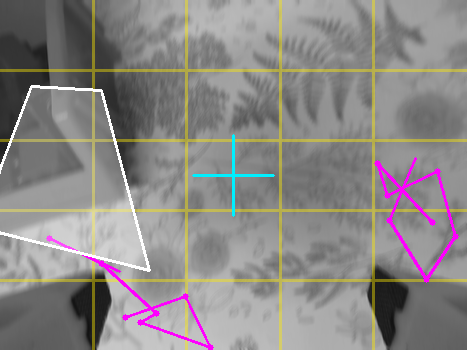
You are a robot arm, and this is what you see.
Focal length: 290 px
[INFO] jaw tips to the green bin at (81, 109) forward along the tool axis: 10.3 centimeters
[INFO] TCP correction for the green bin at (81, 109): 9.4 centimeters left and 3.5 centimeters up
